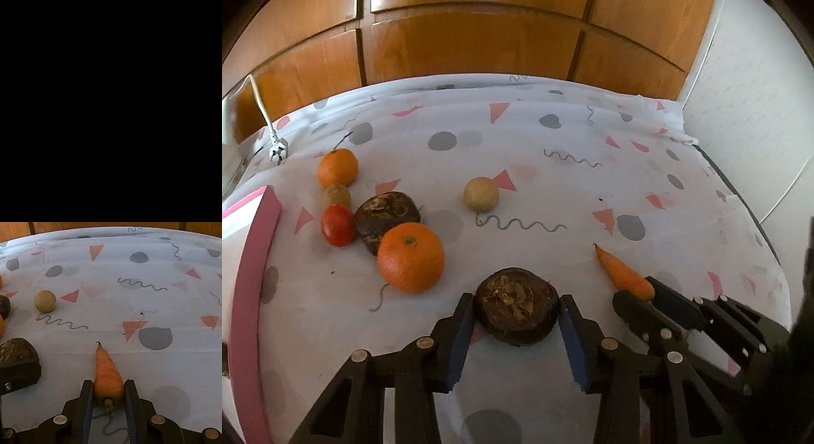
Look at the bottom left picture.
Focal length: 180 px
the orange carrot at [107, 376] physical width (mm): 18
